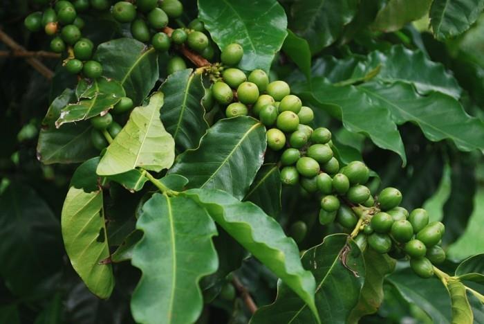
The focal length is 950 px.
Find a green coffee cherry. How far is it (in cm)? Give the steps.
Pixel: (357, 172)
Opposite edges: (343, 167), (368, 177)
Apparent size = √((368 - 343)² + (177 - 167)²) = 27 px
Real size ≈ 1.6 cm
Depth = focal length × real size / apparent size = 950 × 1.6 / 27 = 56.3 cm
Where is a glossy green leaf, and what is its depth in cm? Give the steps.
Pixel: (258, 239)
Opposite edges: (192, 189), (315, 308)
Apparent size = √((315 - 192)² + (308 - 189)²) = 171 px
Real size ≈ 9.1 cm
Depth = focal length × real size / apparent size = 950 × 9.1 / 171 = 50.6 cm
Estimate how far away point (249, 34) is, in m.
0.626
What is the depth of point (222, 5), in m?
0.646
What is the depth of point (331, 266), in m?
0.569
